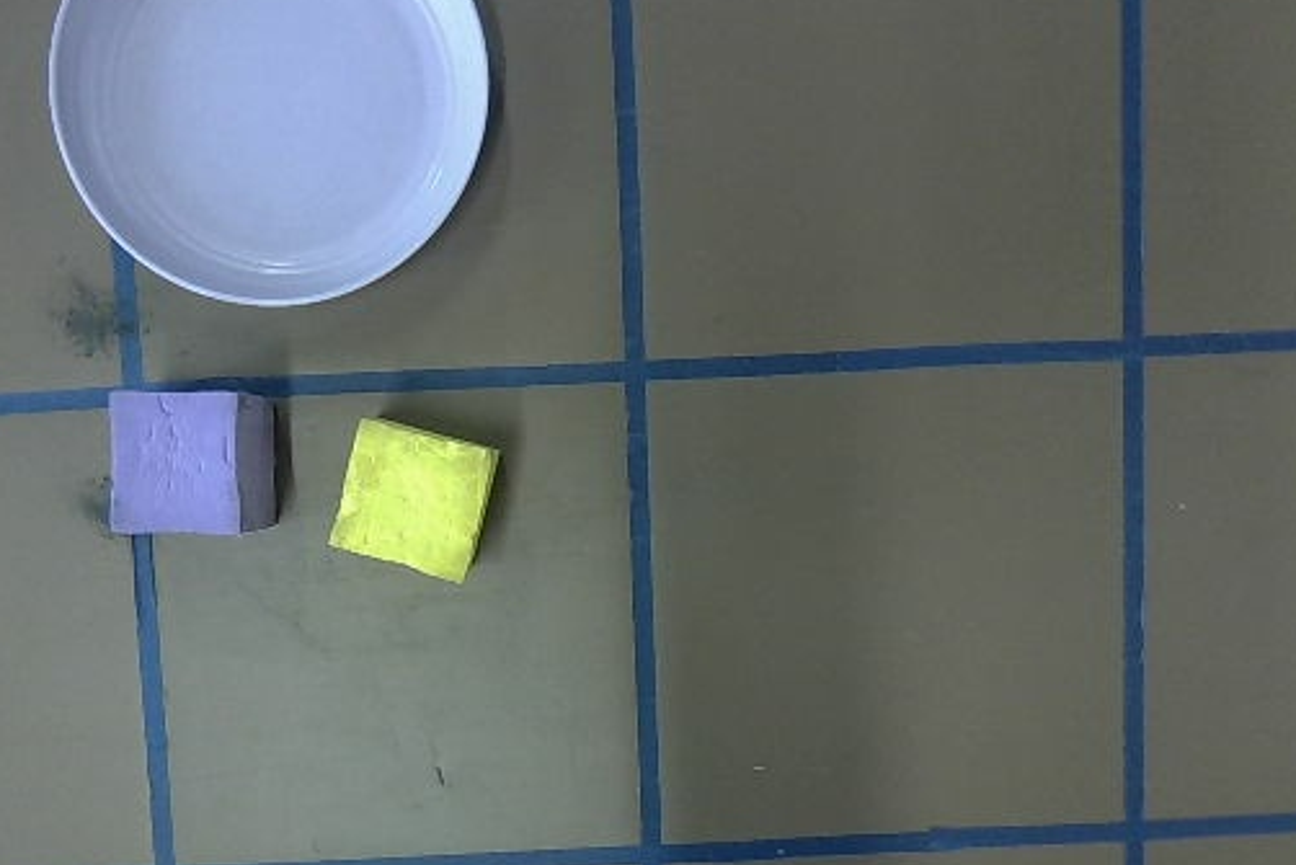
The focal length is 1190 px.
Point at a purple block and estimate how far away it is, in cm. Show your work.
Position in the image: (189, 453)
Endpoints: (112, 462), (272, 462)
Apparent size = 272 - 112 = 160 px
Physical size ≈ 7.1 cm
Distance from the camera = focal length × physical size / apparent size = 1190 × 7.1 / 160 = 52.8 cm
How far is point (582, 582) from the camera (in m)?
0.58
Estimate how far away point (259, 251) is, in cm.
56.4
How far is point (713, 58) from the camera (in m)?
0.57
